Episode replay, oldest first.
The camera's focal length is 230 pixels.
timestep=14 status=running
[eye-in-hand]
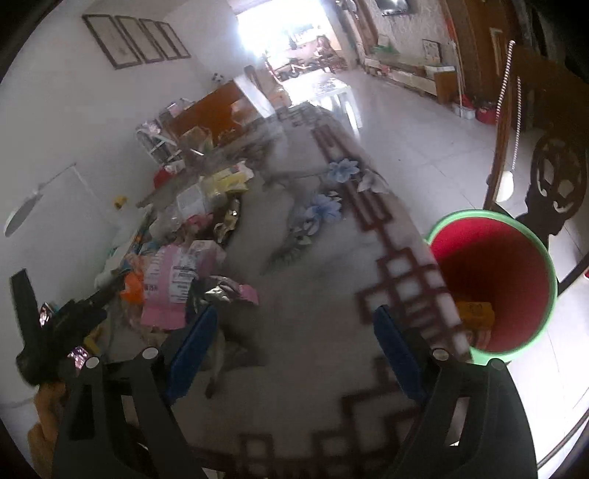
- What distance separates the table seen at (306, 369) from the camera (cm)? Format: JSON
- {"estimate_cm": 20.0}
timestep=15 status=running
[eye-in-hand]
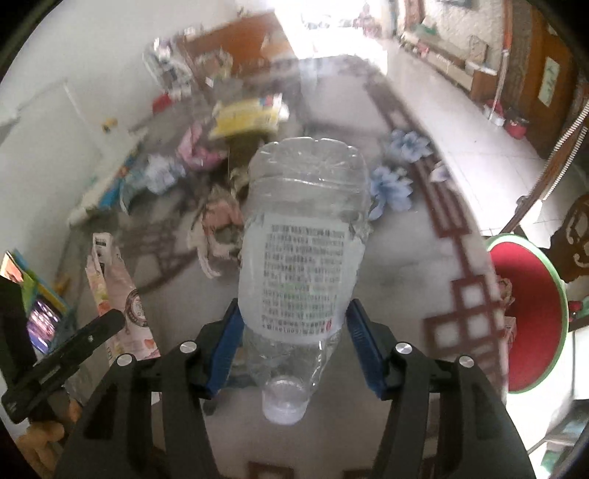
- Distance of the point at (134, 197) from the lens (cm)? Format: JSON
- {"estimate_cm": 34.0}
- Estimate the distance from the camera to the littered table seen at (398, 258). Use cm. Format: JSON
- {"estimate_cm": 18.9}
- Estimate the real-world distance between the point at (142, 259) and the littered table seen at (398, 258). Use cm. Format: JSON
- {"estimate_cm": 31.9}
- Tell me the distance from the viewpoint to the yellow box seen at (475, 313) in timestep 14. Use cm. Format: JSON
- {"estimate_cm": 30.6}
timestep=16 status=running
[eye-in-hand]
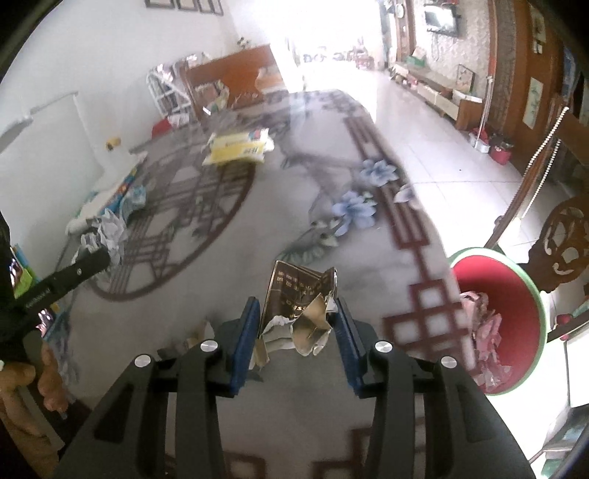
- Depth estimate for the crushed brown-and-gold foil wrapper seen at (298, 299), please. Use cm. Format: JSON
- {"estimate_cm": 12.1}
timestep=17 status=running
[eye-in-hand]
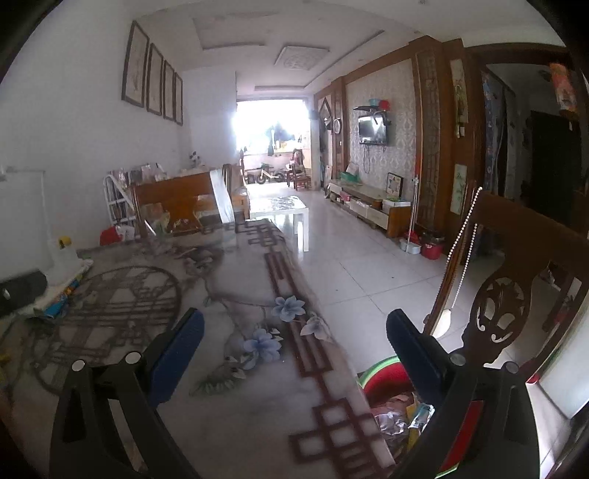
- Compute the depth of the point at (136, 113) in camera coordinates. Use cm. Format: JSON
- {"estimate_cm": 121.1}
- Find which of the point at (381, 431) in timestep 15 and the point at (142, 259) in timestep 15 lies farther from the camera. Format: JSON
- {"estimate": "point at (142, 259) in timestep 15"}
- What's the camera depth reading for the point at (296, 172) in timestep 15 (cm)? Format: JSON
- {"estimate_cm": 8.8}
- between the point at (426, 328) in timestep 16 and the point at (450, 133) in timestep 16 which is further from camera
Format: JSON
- {"estimate": "point at (450, 133) in timestep 16"}
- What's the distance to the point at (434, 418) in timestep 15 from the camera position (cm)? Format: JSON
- {"estimate_cm": 11.6}
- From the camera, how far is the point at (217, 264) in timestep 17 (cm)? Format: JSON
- {"estimate_cm": 50.9}
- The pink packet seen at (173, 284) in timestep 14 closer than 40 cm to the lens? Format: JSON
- {"estimate": true}
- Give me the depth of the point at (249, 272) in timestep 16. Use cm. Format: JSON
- {"estimate_cm": 24.9}
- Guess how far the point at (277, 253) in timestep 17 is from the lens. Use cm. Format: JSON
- {"estimate_cm": 54.9}
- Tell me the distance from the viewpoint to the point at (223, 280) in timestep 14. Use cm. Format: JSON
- {"estimate_cm": 25.8}
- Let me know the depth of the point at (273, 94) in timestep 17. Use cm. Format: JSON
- {"estimate_cm": 434.8}
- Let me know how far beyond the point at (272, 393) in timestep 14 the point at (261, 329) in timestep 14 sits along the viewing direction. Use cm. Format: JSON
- {"estimate_cm": 5.1}
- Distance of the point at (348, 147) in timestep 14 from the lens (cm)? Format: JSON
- {"estimate_cm": 38.6}
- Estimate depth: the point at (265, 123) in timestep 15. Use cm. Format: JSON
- {"estimate_cm": 29.2}
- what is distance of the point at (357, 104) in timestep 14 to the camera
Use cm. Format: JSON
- {"estimate_cm": 224.8}
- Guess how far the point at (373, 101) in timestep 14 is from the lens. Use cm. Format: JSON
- {"estimate_cm": 217.3}
